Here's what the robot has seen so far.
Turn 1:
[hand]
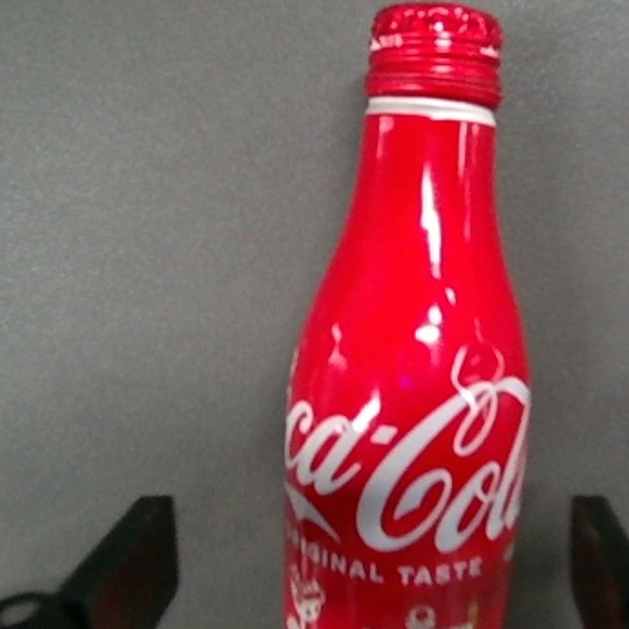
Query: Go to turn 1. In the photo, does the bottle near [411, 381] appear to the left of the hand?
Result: no
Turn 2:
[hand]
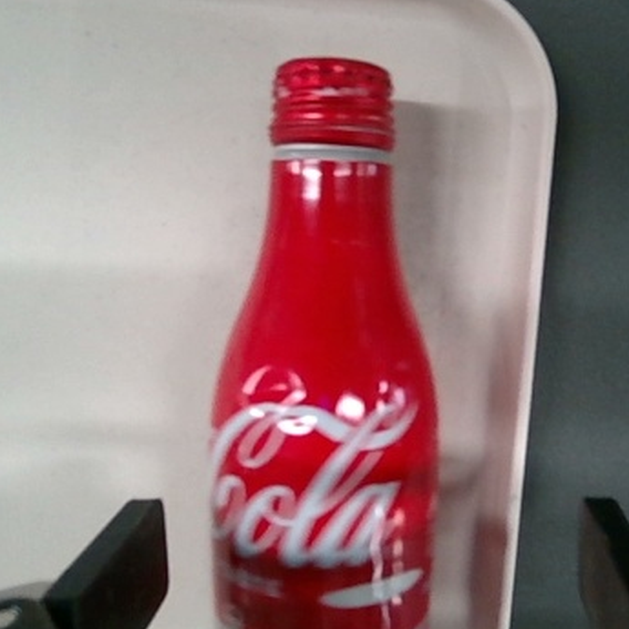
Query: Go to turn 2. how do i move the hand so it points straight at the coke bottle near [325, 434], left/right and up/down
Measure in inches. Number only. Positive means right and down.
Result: [-0.2, -1.0]
